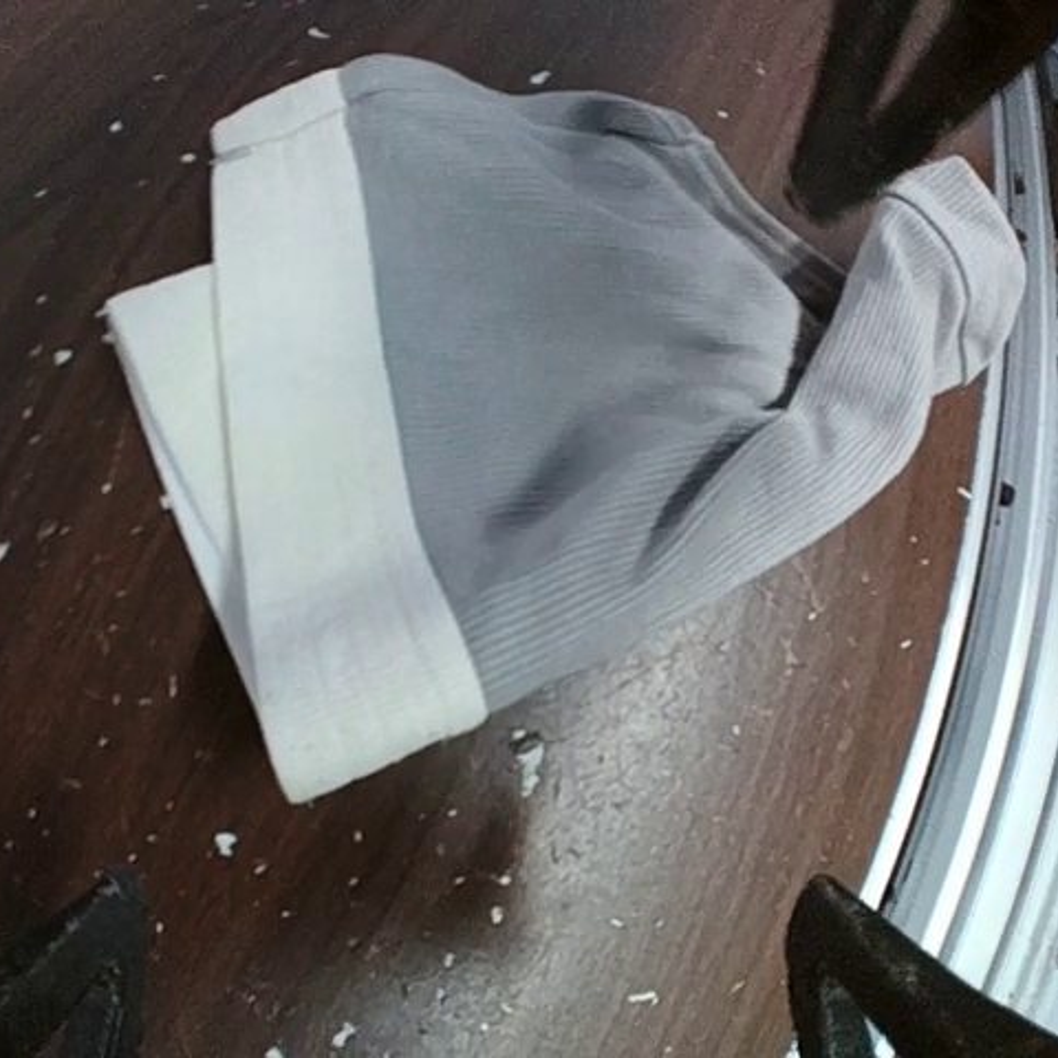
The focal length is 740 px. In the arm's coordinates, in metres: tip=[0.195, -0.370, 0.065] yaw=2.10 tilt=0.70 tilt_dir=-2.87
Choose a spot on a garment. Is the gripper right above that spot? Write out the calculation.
Garment: pixel (505, 375)
Spot straight below the gripper: (415, 860)
Offset right in the image: about 0.018 m
Offset up in the image: about 0.104 m
Image right, in the arm's axes = (cos(yaw), sin(yaw)) = (cos(2.10), sin(2.10)) = (-0.505, 0.863)
Image up, in the arm's axes = (-sin(yaw), cos(yaw)) = (-0.863, -0.505)
Move = offset right * image right + offset up * image up = 0.018 * (-0.505, 0.863) + 0.104 * (-0.863, -0.505) = (-0.099, -0.037) m
Target = tip + move = (0.195, -0.370) + (-0.099, -0.037) = (0.096, -0.407) m
Length of the move = sqrt((-0.099)^2 + (-0.037)^2) = 0.106 m
Lined up (within 0.02 m)? 0.106 >= 0.02, so no
